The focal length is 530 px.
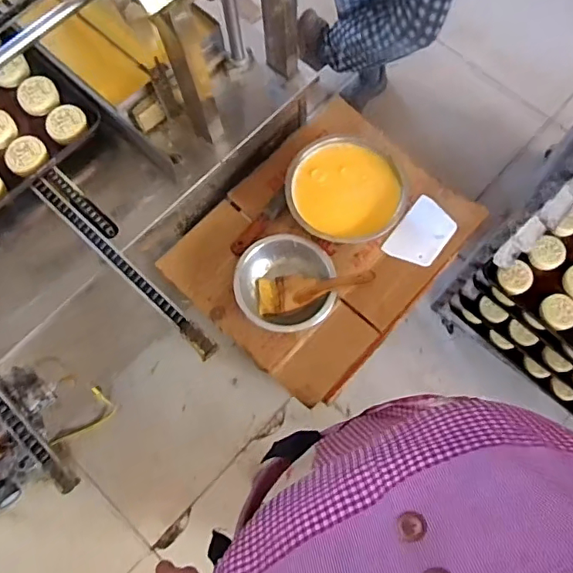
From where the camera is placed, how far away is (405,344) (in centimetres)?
147.7

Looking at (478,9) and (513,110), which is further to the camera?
(478,9)

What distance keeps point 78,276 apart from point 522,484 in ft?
3.291

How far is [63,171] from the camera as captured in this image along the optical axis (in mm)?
956

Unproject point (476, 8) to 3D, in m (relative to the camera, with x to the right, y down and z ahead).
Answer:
(0.794, -1.162, 2.207)

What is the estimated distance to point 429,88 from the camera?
5.567ft

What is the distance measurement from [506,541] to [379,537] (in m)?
0.070

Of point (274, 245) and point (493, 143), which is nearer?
point (274, 245)

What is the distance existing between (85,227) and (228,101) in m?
0.380

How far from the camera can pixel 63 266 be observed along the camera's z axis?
3.513 ft

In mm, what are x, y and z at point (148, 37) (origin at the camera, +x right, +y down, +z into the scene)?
(-245, -443, 938)

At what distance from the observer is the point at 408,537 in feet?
0.939

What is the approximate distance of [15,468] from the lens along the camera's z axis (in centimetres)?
108.8

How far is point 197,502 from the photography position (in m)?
1.407

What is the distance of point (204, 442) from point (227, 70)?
0.954m

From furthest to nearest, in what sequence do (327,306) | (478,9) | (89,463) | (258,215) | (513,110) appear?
(478,9) > (513,110) > (89,463) > (258,215) > (327,306)

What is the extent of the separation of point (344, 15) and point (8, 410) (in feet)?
4.126

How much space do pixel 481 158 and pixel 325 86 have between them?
567 mm

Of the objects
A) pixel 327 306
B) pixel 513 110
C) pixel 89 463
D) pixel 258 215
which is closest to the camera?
pixel 327 306

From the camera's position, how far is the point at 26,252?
0.992 metres

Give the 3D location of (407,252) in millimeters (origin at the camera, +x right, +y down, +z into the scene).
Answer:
(238, -68, 1038)

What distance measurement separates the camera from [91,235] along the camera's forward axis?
0.913m

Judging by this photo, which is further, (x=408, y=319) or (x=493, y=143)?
(x=493, y=143)
